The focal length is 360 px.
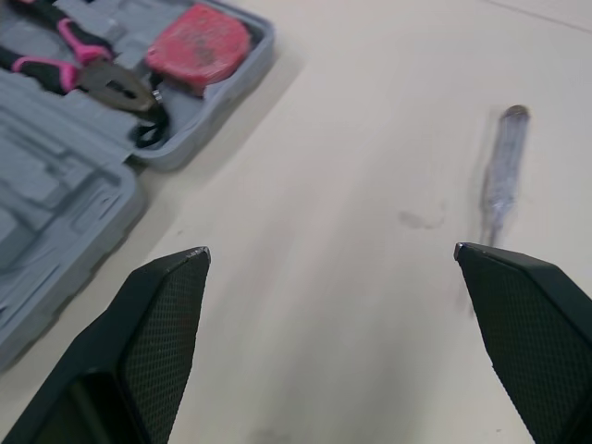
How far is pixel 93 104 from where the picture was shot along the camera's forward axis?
0.217 meters

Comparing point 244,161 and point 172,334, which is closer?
point 172,334

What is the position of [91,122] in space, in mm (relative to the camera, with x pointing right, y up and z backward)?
(-121, 57, -211)

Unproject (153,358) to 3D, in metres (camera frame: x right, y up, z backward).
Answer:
(-0.026, -0.025, -0.065)

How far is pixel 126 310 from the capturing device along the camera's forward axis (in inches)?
2.53

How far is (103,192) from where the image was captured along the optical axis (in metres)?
0.198

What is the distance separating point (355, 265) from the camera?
18.3 cm

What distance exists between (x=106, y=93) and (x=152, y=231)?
0.095 meters

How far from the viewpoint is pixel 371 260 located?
184mm

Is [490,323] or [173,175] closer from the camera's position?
[490,323]

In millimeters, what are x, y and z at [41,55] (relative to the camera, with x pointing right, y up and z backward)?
(-171, 108, -239)

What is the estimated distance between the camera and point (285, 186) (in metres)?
0.203

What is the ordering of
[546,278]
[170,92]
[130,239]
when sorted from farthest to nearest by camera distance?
[170,92] → [130,239] → [546,278]

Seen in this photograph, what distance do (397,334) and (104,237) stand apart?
150 millimetres

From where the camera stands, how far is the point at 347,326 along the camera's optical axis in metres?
0.171

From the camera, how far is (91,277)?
0.602ft

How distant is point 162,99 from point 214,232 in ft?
0.310

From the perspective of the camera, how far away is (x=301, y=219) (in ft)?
0.639

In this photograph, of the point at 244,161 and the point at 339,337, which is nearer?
the point at 339,337

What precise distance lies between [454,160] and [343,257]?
3.43 inches

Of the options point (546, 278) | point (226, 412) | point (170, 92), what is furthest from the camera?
point (170, 92)

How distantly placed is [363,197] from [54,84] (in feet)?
0.662

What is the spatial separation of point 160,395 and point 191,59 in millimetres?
206
